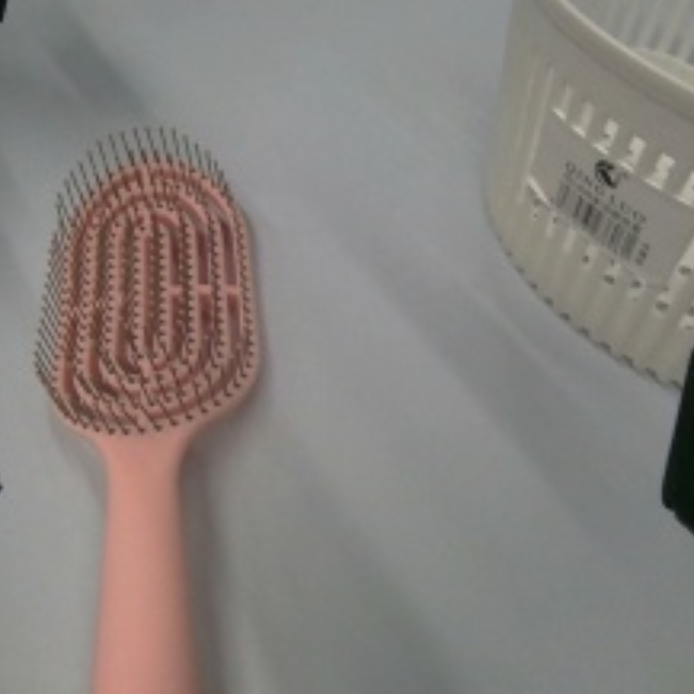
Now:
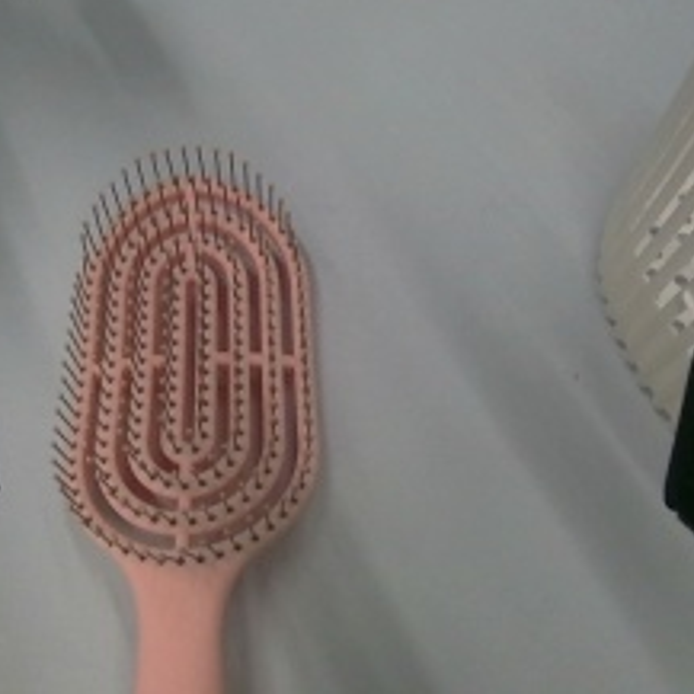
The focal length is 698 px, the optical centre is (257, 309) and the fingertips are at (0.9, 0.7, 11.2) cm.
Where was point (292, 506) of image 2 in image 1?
[236, 390]
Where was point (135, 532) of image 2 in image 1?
[106, 416]
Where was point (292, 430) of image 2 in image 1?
[235, 338]
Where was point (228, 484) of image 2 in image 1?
[182, 377]
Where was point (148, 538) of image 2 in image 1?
[116, 419]
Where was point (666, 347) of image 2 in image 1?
[530, 237]
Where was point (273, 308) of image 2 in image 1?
[217, 251]
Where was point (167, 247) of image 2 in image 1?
[129, 213]
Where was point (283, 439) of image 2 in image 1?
[227, 344]
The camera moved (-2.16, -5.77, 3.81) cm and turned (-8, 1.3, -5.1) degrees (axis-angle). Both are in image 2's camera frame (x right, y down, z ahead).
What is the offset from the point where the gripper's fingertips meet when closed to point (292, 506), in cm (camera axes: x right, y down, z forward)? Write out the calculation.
Same point in image 1: (236, 390)
Lens distortion: small
Without the rotation = (236, 390) rotated by (8, -1.3, 5.1) degrees = (218, 289)
Shift in y = 289 − 506 = -217 px
Pixels from centre = 289 − 309 = -20 px
Depth = (focal length × move down − pixels from centre × move ahead) / shift = (698 × (-5.77) − (-20) × 3.81) / (-217) = (-4027.46 − (-76.2)) / (-217) = -3951.26 / (-217) = 18.2 cm
Right of the camera = (x − centre x) × depth / focal length = (292 − 257) × 18.2 / 698 = 0.9 cm
Down from the camera = (y − centre y) × depth / focal length = (506 − 309) × 18.2 / 698 = 5.1 cm
Offset = (right, down, depth) − fingertips = (0.9, 5.1, 18.2) − (0.9, 0.7, 11.2) = (0.0, 4.4, 7.0) cm
If I closed now, would that point be between the fingertips? no
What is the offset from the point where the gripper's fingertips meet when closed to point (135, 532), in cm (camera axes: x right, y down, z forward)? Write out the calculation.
Same point in image 1: (106, 416)
Lens distortion: small
Without the rotation = (106, 416) rotated by (8, -1.3, 5.1) degrees = (86, 304)
Shift in y = 304 − 532 = -228 px
Pixels from centre = 304 − 309 = -5 px
Depth = (focal length × move down − pixels from centre × move ahead) / shift = (698 × (-5.77) − (-5) × 3.81) / (-228) = (-4027.46 − (-19.05)) / (-228) = -4008.41 / (-228) = 17.6 cm
Right of the camera = (x − centre x) × depth / focal length = (135 − 257) × 17.6 / 698 = -3.1 cm
Down from the camera = (y − centre y) × depth / focal length = (532 − 309) × 17.6 / 698 = 5.6 cm
Offset = (right, down, depth) − fingertips = (-3.1, 5.6, 17.6) − (0.9, 0.7, 11.2) = (-4.0, 4.9, 6.4) cm
If I closed now, would that point be between the fingertips? no
